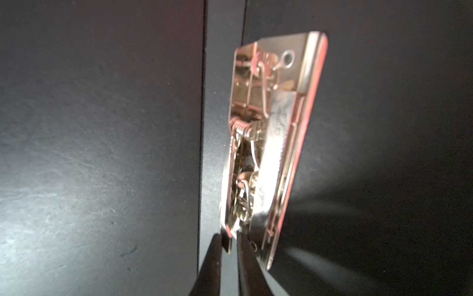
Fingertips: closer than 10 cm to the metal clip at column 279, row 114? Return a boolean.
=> true
